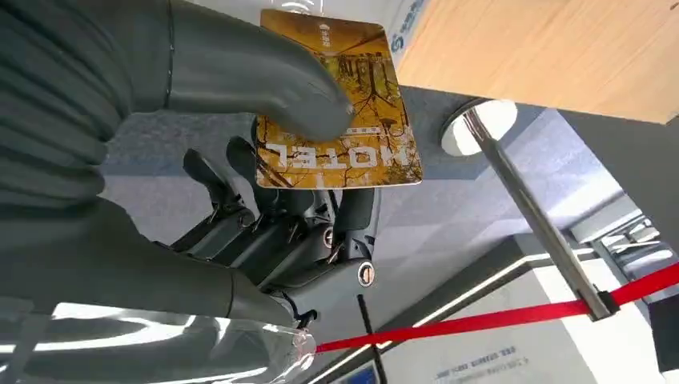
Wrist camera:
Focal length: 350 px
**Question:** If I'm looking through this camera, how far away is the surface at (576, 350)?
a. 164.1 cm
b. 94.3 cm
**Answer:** a

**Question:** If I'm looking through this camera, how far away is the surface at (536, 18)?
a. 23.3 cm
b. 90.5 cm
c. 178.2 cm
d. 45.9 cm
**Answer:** a

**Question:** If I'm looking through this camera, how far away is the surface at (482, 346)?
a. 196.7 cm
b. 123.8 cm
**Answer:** a

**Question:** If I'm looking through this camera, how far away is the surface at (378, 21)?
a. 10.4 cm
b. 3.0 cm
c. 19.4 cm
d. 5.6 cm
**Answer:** c

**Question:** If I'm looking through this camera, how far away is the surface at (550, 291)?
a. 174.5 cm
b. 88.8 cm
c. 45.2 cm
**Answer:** a

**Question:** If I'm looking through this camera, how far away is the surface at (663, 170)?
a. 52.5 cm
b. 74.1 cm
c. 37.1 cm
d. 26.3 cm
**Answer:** b

